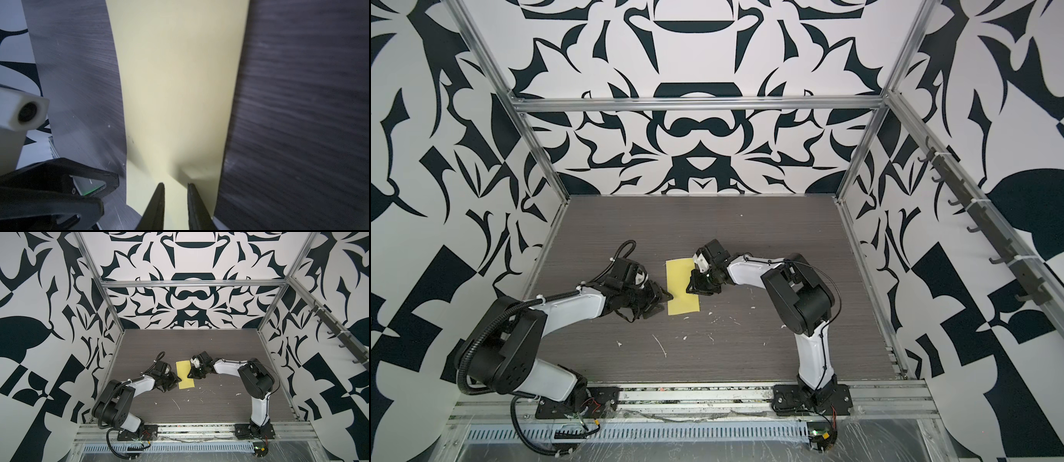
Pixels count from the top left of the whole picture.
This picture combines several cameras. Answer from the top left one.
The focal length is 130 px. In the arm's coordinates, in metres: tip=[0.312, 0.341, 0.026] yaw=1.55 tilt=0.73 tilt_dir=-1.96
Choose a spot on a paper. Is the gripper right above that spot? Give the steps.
Paper: pixel (179, 99)
Spot straight below the gripper: (182, 183)
Gap right in the picture ≈ 0.001 m
Gap up in the picture ≈ 0.062 m
Picture right, in the arm's axes = (cos(yaw), sin(yaw)) = (cos(1.55), sin(1.55)) = (0.021, 1.000)
Picture up, in the arm's axes = (-sin(yaw), cos(yaw)) = (-1.000, 0.021)
Move = gap right × picture right + gap up × picture up = 0.001 × (0.021, 1.000) + 0.062 × (-1.000, 0.021) = (-0.062, 0.002) m
New position = tip + move = (0.312, 0.341) + (-0.062, 0.002) = (0.250, 0.343) m
Distance to move = √((-0.062)² + 0.002²) = 0.062 m
Lined up (within 0.02 m)? 0.062 ≥ 0.02, so no
